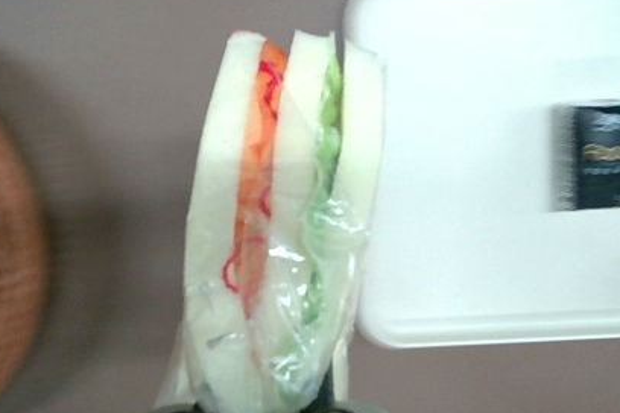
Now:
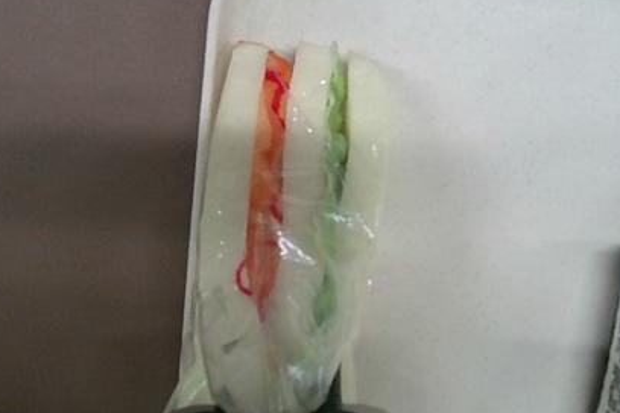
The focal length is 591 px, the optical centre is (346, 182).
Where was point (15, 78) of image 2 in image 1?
hidden
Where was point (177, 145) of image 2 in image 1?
hidden
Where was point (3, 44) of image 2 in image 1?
hidden
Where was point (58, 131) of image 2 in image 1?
hidden
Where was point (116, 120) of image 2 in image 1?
hidden
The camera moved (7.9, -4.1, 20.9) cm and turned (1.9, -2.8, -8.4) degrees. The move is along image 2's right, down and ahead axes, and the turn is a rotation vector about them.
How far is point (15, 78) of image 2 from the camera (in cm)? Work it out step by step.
Same point in image 1: hidden, so can't triangulate
Depth by eye ≈ 20.5 cm
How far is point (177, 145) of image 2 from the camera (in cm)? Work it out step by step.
Same point in image 1: hidden, so can't triangulate
Depth by eye ≈ 20.7 cm
